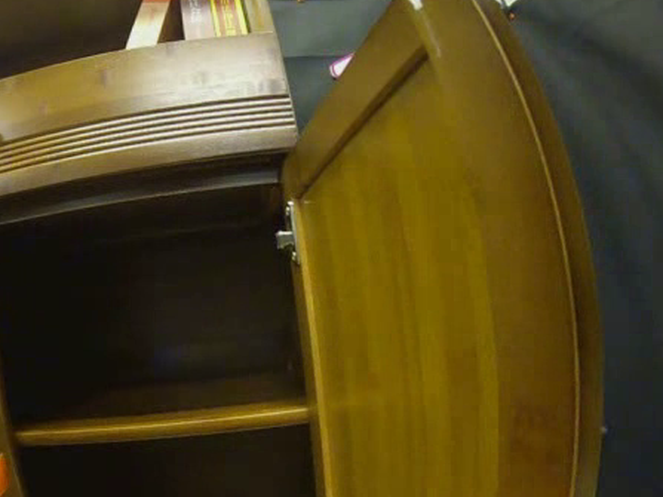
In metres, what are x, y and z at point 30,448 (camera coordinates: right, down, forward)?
(-0.295, 0.219, 0.361)

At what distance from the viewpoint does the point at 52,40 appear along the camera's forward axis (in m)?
0.822

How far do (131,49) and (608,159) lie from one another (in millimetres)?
1024

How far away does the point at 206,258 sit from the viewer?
0.776 metres

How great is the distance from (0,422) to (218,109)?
37.9 cm

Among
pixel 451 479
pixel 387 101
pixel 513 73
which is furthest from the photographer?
pixel 387 101

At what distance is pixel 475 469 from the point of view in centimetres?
14.5

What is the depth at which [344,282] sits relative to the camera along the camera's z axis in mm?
287

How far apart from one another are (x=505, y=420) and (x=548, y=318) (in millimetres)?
40

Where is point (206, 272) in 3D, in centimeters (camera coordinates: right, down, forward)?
(-20.6, 4.3, 77.2)

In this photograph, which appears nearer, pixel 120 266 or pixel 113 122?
pixel 113 122

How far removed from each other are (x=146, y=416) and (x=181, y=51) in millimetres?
410

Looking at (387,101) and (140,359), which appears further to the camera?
(140,359)

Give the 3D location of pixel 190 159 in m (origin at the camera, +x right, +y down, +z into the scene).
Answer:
(-0.114, -0.088, 0.384)

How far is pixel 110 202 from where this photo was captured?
393 millimetres

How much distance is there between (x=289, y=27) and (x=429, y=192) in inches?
45.16

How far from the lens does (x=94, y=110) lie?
15.17 inches

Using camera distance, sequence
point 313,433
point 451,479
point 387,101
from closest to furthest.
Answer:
1. point 451,479
2. point 387,101
3. point 313,433

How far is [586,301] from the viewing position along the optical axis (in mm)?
109

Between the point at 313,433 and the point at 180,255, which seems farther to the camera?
the point at 180,255

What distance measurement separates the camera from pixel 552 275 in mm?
114

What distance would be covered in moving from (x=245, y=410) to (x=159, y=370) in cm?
38.6

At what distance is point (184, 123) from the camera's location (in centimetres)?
39.2
